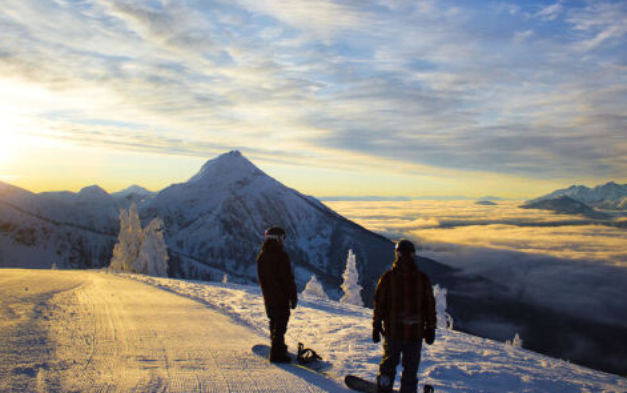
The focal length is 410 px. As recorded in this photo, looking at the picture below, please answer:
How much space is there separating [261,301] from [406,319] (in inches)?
408

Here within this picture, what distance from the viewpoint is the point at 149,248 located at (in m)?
43.1

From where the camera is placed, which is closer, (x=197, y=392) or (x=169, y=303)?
(x=197, y=392)

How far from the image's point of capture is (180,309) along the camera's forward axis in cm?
1293

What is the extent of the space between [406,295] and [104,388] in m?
4.54

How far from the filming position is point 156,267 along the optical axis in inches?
1710

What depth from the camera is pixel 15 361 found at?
6.67 m

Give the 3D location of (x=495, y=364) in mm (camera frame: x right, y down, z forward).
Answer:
(3824, 3541, 8885)

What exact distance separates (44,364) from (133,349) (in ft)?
5.17

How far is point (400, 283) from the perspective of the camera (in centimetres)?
635

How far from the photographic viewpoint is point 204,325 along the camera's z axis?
10.7m

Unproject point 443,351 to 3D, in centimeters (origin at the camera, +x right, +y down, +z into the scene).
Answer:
(305, 364, 988)

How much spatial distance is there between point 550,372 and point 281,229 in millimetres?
6383

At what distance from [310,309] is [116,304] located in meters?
6.87

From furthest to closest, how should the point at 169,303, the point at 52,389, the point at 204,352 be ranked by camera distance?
the point at 169,303 → the point at 204,352 → the point at 52,389

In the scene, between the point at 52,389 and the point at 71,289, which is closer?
the point at 52,389

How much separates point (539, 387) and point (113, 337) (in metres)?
8.32

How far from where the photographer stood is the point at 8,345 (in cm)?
755

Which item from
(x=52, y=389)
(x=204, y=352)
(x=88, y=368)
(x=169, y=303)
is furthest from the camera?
(x=169, y=303)

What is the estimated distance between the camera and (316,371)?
25.0 ft

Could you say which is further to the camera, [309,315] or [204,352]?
[309,315]

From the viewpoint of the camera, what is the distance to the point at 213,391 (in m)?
6.07

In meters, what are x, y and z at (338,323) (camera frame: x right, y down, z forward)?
(0.76, 3.85, 12.63)
